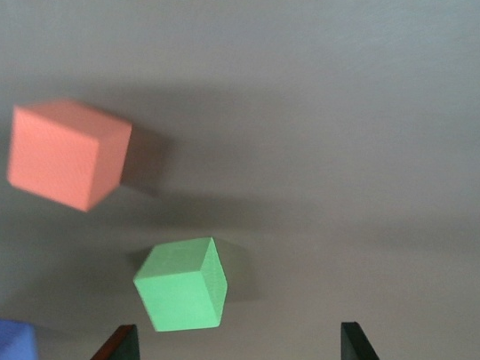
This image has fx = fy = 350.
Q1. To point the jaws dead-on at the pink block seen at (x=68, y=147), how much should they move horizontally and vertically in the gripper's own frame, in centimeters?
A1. Left by 12.6 cm / up by 8.9 cm.

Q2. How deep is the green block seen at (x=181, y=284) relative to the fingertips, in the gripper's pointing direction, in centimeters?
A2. 12.2 cm.

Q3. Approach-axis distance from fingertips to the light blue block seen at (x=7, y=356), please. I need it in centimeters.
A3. 18.0 cm.

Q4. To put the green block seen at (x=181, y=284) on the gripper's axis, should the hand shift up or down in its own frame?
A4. Down.

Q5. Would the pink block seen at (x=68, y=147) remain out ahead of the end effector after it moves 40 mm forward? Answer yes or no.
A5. Yes.

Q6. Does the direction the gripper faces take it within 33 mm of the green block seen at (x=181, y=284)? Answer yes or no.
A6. No.

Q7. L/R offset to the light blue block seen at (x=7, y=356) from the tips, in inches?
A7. Left by 10.0 in.

